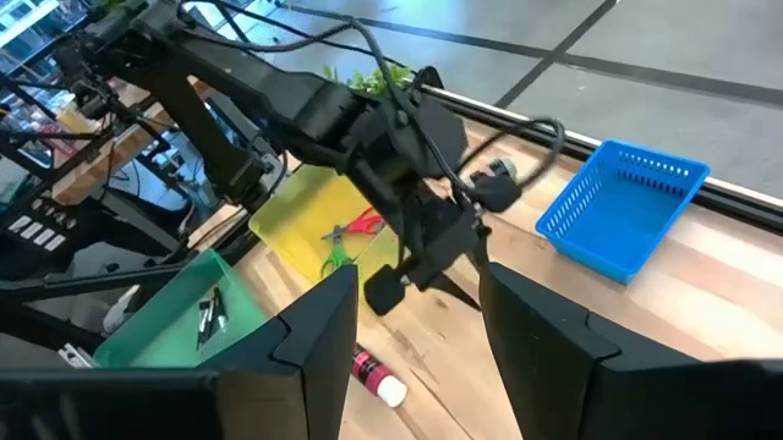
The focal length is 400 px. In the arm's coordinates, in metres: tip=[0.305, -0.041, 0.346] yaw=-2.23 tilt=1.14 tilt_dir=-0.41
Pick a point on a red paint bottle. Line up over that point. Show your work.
Red paint bottle: pixel (371, 372)
Spot straight below the gripper: below the image
Error right in the image ≈ -0.201 m
Error up in the image ≈ 0.109 m
Image right, in the arm's axes = (cos(yaw), sin(yaw)) = (cos(-2.23), sin(-2.23)) = (-0.612, -0.790)
Image up, in the arm's axes = (-sin(yaw), cos(yaw)) = (0.790, -0.612)
Move = error right × image right + error up × image up = -0.201 × (-0.612, -0.790) + 0.109 × (0.790, -0.612) = (0.209, 0.092) m
Target = tip + move = (0.305, -0.041) + (0.209, 0.092) = (0.514, 0.051) m
Distance to move = √(0.209² + 0.092²) = 0.228 m
Already lined up (within 0.02 m)? 0.228 ≥ 0.02, so no
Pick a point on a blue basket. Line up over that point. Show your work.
Blue basket: pixel (604, 224)
Spot straight below the gripper: below the image
Error right in the image ≈ 0.093 m
Error up in the image ≈ 0.250 m
Image right, in the arm's axes = (cos(yaw), sin(yaw)) = (cos(-2.23), sin(-2.23)) = (-0.612, -0.790)
Image up, in the arm's axes = (-sin(yaw), cos(yaw)) = (0.790, -0.612)
Move = error right × image right + error up × image up = 0.093 × (-0.612, -0.790) + 0.250 × (0.790, -0.612) = (0.141, -0.226) m
Target = tip + move = (0.305, -0.041) + (0.141, -0.226) = (0.446, -0.267) m
Distance to move = √(0.141² + (-0.226)²) = 0.266 m
Already lined up (within 0.02 m)? 0.266 ≥ 0.02, so no
